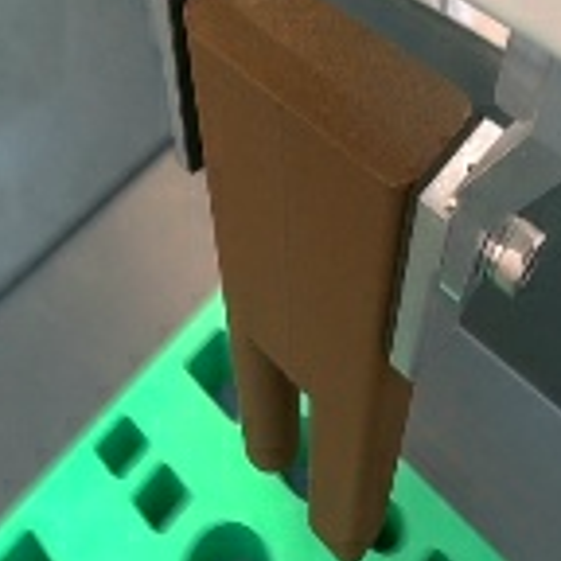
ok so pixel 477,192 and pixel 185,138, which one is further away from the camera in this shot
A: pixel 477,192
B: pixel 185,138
B
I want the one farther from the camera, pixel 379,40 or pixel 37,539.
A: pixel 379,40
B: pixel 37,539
B
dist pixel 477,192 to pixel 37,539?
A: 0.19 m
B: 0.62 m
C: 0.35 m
C
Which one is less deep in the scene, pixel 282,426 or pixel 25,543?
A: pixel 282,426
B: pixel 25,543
A
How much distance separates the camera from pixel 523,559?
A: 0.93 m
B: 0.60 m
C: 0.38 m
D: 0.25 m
C
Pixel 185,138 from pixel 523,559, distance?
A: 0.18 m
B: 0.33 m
B
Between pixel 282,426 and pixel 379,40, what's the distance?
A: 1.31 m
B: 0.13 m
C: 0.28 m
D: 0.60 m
B
